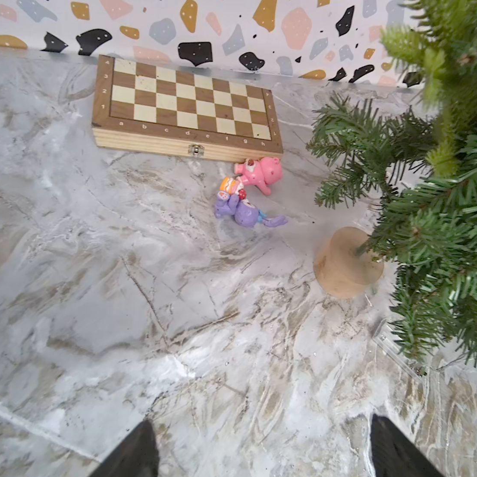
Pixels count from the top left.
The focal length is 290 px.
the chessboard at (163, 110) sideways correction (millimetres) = 131 to the left
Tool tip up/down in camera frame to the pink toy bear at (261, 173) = up
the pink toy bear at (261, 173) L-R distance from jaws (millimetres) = 7 to the left
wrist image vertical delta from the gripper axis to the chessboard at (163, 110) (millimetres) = 90 up
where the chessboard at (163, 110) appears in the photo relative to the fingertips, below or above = above
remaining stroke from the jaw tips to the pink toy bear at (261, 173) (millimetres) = 342
